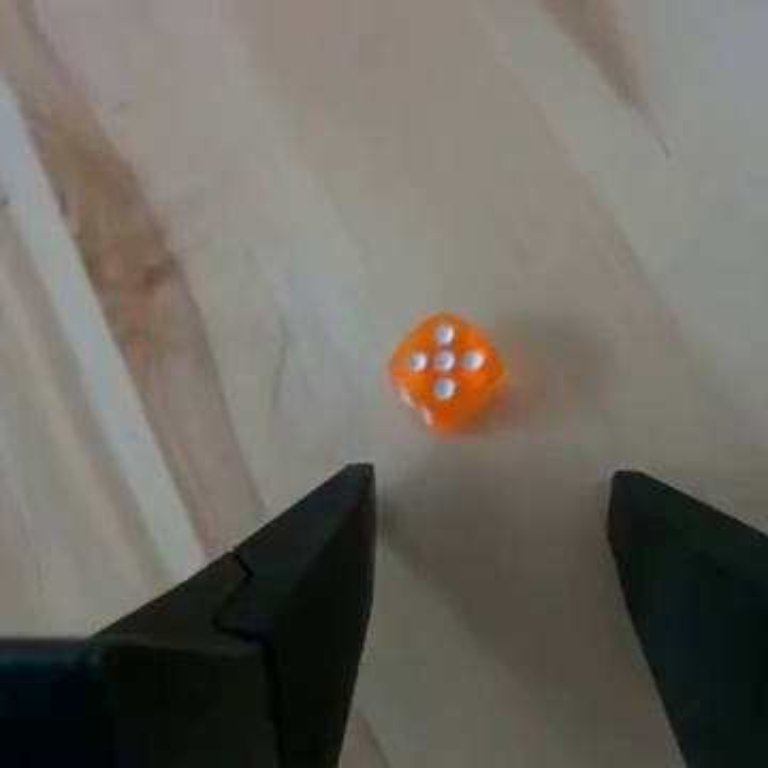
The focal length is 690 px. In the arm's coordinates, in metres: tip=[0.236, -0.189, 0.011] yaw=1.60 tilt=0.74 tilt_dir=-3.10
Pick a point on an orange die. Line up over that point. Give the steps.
Orange die: pixel (442, 365)
Where the gripper would land: (493, 515)
Error right in the picture ≈ -0.007 m
Error up in the picture ≈ 0.021 m
Picture right, in the arm's axes = (cos(yaw), sin(yaw)) = (cos(1.60), sin(1.60)) = (-0.029, 1.000)
Picture up, in the arm's axes = (-sin(yaw), cos(yaw)) = (-1.000, -0.029)
Move = error right × picture right + error up × picture up = -0.007 × (-0.029, 1.000) + 0.021 × (-1.000, -0.029) = (-0.021, -0.008) m
Goal = tip + move = (0.236, -0.189) + (-0.021, -0.008) = (0.215, -0.197) m
Distance to move = √((-0.021)² + (-0.008)²) = 0.022 m
Lined up already (within 0.02 m)? 0.022 ≥ 0.02, so no
